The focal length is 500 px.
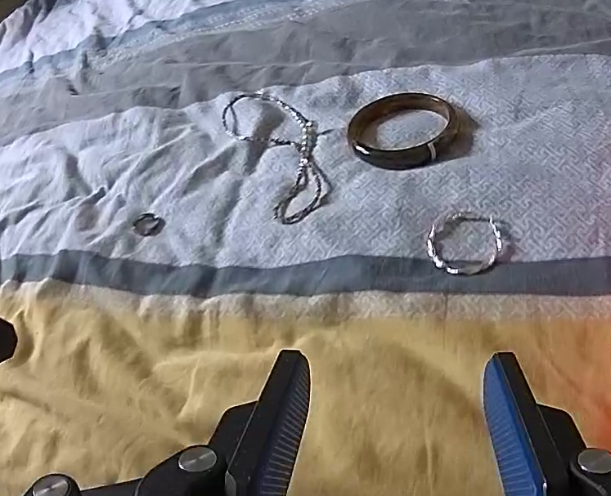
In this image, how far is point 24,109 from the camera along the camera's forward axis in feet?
1.988

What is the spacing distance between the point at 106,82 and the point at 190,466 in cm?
57.3

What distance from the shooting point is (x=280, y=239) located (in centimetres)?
29.7

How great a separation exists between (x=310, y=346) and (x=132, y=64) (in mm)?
466

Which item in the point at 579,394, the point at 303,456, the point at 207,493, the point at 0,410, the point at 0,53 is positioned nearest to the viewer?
the point at 207,493

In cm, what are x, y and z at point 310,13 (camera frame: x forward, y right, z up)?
(50.7, -0.2, 25.3)

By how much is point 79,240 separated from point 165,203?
0.075m

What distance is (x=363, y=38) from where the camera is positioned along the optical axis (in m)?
0.426

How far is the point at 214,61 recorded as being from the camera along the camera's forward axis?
0.485 metres

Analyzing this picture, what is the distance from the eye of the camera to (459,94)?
1.077 ft

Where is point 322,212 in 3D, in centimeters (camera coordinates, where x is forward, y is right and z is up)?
(29.9, 1.0, 2.1)

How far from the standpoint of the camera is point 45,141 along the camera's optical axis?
1.628 ft

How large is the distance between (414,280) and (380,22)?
29.9 cm

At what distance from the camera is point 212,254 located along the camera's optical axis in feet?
1.016

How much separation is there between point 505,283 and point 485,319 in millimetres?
23

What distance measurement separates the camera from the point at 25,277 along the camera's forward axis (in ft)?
1.156

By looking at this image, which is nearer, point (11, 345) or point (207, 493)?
point (207, 493)

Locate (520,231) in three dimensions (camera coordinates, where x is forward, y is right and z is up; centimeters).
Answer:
(24.6, 11.1, 0.8)

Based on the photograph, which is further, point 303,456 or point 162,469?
point 303,456

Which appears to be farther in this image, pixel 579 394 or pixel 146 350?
pixel 146 350

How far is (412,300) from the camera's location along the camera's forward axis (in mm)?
242

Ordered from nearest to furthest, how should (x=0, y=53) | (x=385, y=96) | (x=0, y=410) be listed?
(x=0, y=410) → (x=385, y=96) → (x=0, y=53)

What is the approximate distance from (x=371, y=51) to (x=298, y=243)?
0.693 feet
